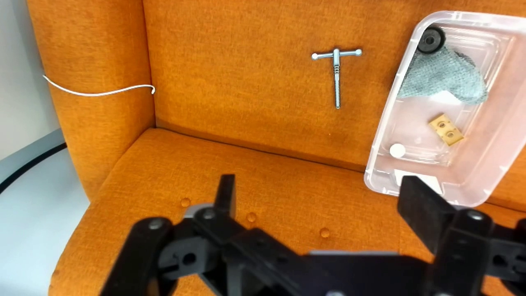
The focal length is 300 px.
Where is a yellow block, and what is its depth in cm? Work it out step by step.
Pixel: (446, 129)
Edge pixels: (435, 117), (456, 142)
Apparent span = √((456 − 435)² + (142 − 117)²) = 33 px
Physical span ≈ 8.2 cm
Distance = focal length × physical span / apparent span = 300 × 8.2 / 33 = 74.5 cm
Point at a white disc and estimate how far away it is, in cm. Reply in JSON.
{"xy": [397, 150], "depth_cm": 80.4}
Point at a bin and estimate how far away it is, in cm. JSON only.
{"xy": [387, 110], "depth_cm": 63.9}
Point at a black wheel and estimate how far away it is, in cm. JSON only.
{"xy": [430, 39], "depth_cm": 62.4}
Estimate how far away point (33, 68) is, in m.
0.778
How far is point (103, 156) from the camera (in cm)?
86.7
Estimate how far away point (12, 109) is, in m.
0.752
